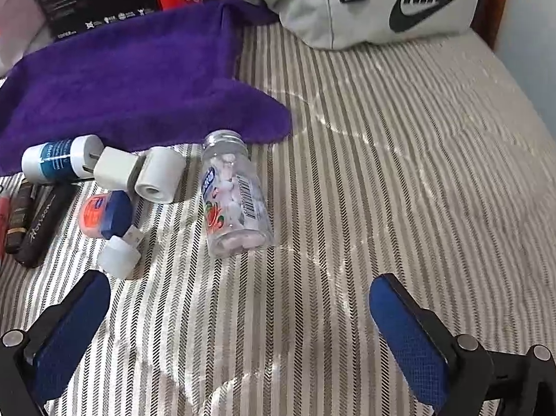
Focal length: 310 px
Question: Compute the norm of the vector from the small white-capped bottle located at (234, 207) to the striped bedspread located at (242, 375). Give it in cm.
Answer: That's roughly 9.4 cm.

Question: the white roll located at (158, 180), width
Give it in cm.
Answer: My estimate is 2.7 cm.

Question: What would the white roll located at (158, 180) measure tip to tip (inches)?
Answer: It's 1.6 in long.

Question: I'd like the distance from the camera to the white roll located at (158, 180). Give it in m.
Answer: The depth is 0.200 m.

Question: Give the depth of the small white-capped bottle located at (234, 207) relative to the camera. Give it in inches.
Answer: I'd say 6.7 in.

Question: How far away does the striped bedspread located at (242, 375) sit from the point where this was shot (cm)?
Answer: I'd estimate 14.4 cm.

